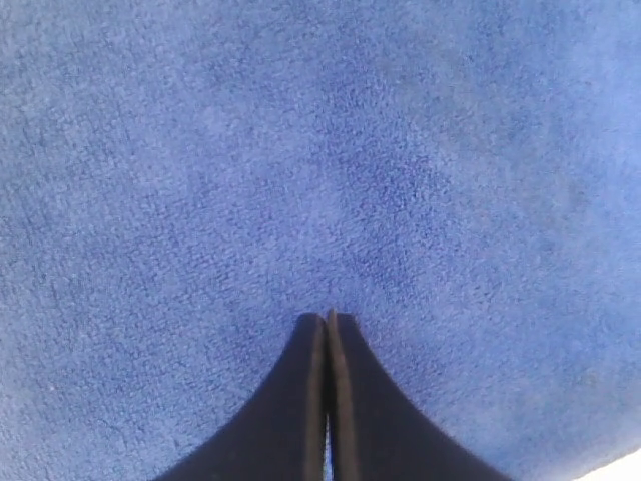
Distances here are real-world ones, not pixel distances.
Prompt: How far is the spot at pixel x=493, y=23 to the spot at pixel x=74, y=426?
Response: around 14.5 cm

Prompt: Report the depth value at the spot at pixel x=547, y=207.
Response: around 13.8 cm

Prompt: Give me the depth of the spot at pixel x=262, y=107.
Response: around 12.0 cm

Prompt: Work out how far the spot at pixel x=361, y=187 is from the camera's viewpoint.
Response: around 12.7 cm

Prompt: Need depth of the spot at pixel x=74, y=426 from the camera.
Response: around 11.9 cm

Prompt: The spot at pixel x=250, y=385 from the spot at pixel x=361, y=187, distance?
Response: around 5.8 cm

